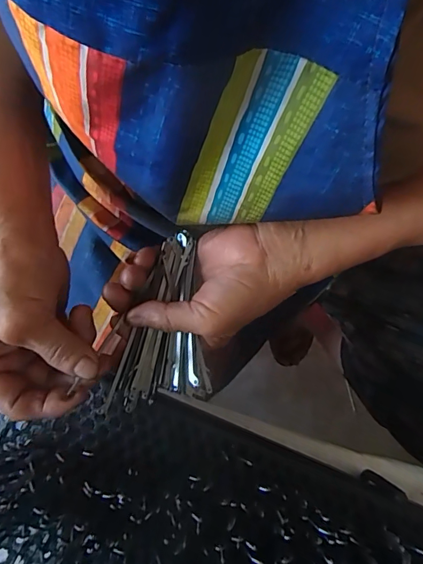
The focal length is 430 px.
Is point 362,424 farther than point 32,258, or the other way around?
point 362,424

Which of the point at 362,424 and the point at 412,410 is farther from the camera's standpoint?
the point at 362,424

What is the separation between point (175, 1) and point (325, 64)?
0.07 m

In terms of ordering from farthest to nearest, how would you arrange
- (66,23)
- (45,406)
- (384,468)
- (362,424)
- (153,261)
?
(362,424)
(384,468)
(153,261)
(45,406)
(66,23)

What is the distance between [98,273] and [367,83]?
12.04 inches

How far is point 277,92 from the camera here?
0.20 metres

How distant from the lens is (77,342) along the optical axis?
0.885 ft

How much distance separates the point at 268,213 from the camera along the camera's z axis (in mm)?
265

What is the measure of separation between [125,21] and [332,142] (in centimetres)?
11.1

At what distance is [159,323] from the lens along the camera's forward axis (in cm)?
28.5

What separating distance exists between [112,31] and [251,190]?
124 mm

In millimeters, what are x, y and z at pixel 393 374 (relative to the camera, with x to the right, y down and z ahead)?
(176, 89, 427)

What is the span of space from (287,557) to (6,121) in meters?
0.33

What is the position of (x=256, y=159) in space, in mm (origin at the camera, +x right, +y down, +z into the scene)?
(25, -69, 236)

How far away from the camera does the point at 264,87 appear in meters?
0.20

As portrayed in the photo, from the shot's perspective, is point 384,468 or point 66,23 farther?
point 384,468

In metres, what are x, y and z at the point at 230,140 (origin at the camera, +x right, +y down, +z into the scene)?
(0.011, -0.078, 0.233)

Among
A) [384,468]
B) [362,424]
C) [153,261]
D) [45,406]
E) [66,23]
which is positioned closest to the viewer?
[66,23]

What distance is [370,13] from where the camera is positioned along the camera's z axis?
16.1 cm

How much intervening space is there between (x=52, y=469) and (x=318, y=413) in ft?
2.33

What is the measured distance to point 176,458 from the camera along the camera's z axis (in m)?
0.32

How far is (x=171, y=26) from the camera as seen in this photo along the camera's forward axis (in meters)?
0.15

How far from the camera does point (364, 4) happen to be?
0.524 feet
